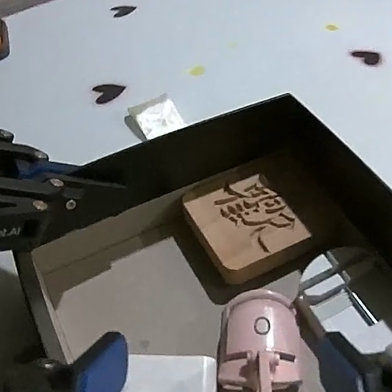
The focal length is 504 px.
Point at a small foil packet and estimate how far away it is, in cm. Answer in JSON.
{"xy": [156, 117], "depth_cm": 37.4}
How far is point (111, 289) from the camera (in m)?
0.280
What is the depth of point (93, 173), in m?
0.255
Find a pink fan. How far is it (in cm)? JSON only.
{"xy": [261, 343], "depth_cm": 23.5}
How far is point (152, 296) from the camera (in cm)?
27.8
